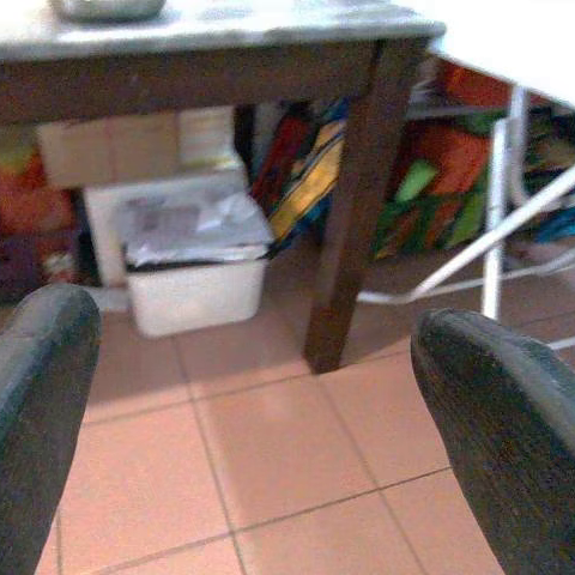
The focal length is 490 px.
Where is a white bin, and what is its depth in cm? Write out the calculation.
Location: (219, 294)
Edge pixels: (134, 306), (260, 292)
Apparent size = sqrt((260 - 134)**2 + (306 - 292)**2) = 127 px
Real size ~ 27.7 cm
Depth = focal length * real size / apparent size = 490 * 27.7 / 127 = 106.9 cm
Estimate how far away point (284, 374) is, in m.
1.04
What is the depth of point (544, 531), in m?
0.06
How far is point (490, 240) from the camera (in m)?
0.81
